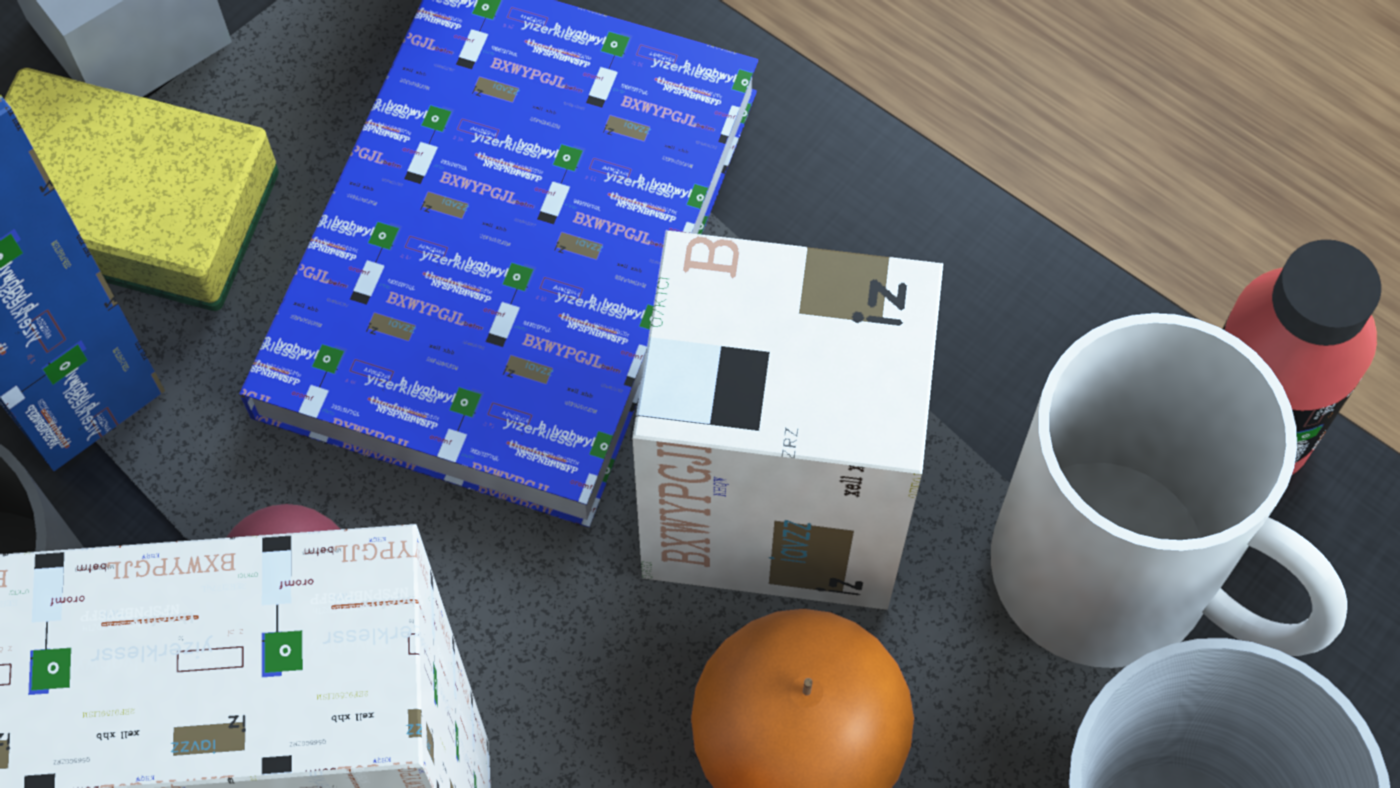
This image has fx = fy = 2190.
The distance between the lens and the sponge at pixel (149, 183) is 76.7 centimeters.
The real-world distance between the sponge at pixel (149, 183) and the surface at (765, 225) is approximately 21.9 centimeters.
Seen from the camera, of the mug at pixel (1157, 470) and the box at pixel (783, 417) the further one is the mug.
The book at pixel (503, 248) lies at roughly 76.5 centimeters from the camera.
The estimated depth of the surface at (765, 225) from the camera is 79.6 centimeters.
The distance from the camera to the surface at (1303, 587) is 74.0 centimeters.
The distance from the camera to the surface at (148, 27) is 78.7 centimeters.
